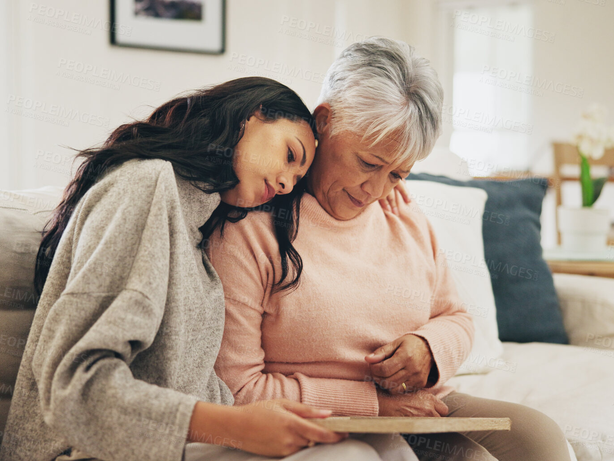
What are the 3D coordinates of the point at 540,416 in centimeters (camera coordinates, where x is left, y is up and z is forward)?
(-42, -34, 115)

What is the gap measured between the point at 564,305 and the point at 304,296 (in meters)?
1.07

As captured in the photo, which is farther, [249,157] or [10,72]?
[10,72]

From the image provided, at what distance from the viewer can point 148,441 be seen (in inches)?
29.7

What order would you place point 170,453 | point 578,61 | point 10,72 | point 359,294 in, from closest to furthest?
1. point 170,453
2. point 359,294
3. point 10,72
4. point 578,61

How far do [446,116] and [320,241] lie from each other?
444cm

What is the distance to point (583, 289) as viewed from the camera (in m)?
1.84

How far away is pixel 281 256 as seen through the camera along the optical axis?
3.66 ft

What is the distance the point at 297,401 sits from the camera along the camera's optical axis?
1.03m

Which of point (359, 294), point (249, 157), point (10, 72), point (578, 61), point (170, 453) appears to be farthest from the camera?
point (578, 61)

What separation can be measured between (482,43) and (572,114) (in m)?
1.00

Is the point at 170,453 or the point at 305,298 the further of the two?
the point at 305,298

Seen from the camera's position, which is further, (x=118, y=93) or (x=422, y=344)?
(x=118, y=93)

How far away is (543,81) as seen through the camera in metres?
5.53

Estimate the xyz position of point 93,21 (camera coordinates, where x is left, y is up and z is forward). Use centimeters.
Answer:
(95, 93, 276)

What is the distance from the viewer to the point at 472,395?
148 cm

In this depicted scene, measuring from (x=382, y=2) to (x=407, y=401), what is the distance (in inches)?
170

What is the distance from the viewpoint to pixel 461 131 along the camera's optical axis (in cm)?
576

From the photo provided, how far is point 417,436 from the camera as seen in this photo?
1172mm

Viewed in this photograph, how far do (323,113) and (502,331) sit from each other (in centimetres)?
99

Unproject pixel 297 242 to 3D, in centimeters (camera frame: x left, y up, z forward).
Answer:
(2, -2, 118)

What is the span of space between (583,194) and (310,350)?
168 centimetres

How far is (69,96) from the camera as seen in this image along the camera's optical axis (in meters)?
2.70
